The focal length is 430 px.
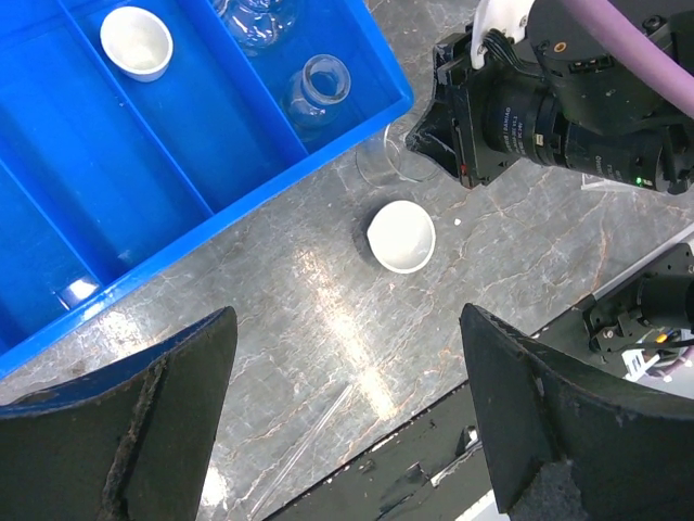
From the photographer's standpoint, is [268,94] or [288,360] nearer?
[268,94]

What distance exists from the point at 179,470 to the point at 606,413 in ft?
0.297

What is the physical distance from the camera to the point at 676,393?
537 millimetres

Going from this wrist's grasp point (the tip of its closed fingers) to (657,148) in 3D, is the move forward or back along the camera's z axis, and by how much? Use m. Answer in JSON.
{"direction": "forward", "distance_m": 0.047}

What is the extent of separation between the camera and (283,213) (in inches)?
14.53

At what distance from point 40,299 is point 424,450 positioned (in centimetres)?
35.2

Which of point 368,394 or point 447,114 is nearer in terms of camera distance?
point 447,114

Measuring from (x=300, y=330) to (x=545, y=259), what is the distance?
287 millimetres

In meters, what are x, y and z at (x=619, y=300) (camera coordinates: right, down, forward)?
(0.316, 0.044, 0.498)

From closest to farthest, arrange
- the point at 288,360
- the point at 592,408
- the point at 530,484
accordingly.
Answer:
the point at 592,408
the point at 530,484
the point at 288,360

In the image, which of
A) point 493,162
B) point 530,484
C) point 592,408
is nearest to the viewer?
point 592,408

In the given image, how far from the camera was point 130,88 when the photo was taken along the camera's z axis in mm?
324

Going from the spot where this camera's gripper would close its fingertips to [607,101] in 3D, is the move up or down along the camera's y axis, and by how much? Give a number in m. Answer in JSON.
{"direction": "up", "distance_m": 0.085}

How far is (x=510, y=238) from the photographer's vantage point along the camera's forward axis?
1.495ft

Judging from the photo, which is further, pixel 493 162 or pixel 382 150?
pixel 382 150

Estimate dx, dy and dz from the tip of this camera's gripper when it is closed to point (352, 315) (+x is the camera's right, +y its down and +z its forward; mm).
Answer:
(2, 30, 242)

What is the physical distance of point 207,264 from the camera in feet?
1.136

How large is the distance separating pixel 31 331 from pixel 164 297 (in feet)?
0.293

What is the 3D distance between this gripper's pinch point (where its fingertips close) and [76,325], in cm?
18.2

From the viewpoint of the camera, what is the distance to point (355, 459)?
1.279 ft

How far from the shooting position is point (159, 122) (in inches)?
13.05

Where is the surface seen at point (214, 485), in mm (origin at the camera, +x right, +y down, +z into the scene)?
(-114, 183, 346)

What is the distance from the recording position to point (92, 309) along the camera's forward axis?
0.242 meters

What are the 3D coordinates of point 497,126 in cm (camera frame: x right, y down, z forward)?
(8.9, -8.4, 26.1)

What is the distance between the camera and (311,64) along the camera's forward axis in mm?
294

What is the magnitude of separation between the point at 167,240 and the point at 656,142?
319 millimetres

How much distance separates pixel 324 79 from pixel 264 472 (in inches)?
12.63
